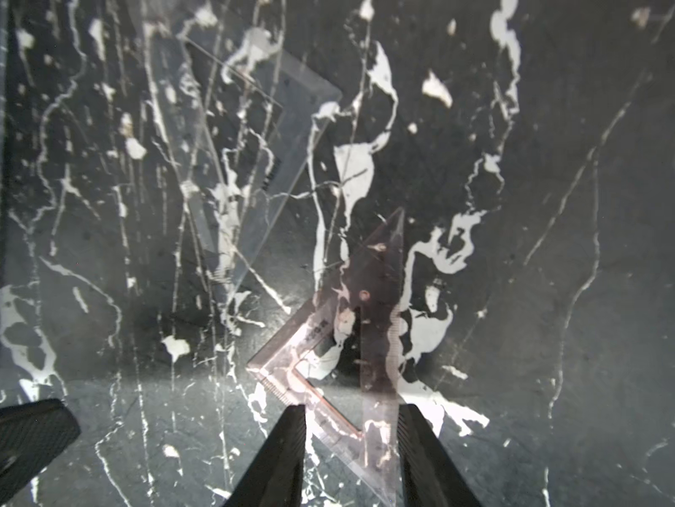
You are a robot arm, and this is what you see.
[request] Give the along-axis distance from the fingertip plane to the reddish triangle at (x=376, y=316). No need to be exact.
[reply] 0.03 metres
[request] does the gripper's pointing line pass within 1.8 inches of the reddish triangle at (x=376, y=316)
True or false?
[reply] True
